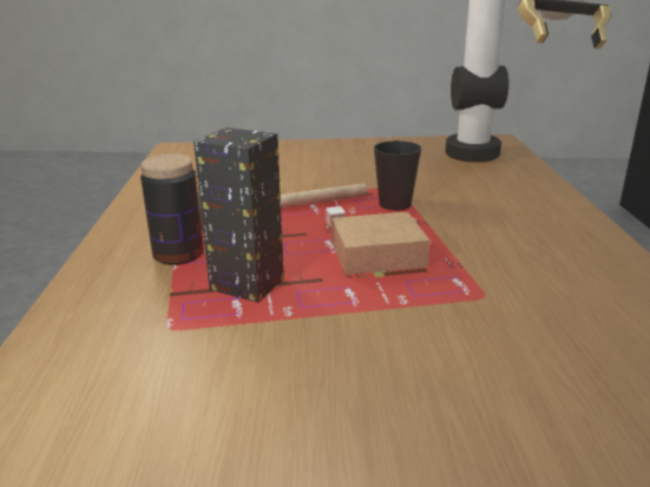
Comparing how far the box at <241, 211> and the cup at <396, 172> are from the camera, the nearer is the box.
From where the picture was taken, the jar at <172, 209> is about 83.1 cm away.
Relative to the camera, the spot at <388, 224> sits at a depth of 89.3 cm.
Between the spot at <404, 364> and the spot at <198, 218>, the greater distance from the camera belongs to the spot at <198, 218>.
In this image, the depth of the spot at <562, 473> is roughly 53.1 cm.
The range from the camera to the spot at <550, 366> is 66.3 cm.
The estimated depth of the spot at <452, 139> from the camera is 131.7 cm.
